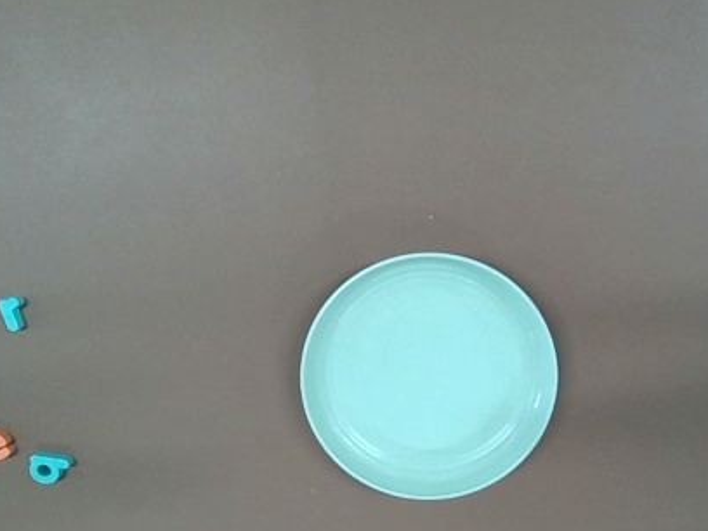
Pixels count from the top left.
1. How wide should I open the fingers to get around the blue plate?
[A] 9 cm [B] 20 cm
[B]
